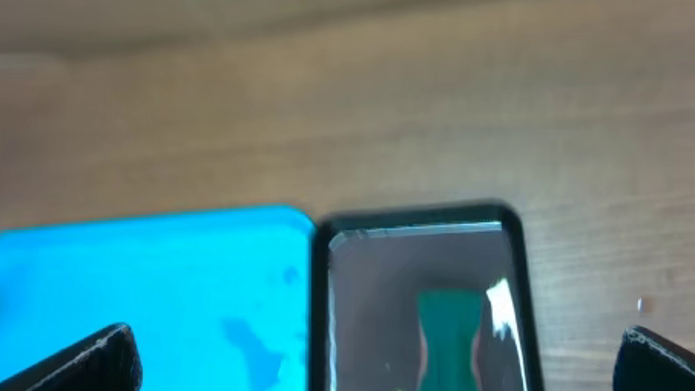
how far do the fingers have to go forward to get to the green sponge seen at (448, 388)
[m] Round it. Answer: Roughly 0.21 m ahead of the tips.
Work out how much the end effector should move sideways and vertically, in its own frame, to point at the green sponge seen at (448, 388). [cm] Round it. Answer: Go 6 cm right and 25 cm down.
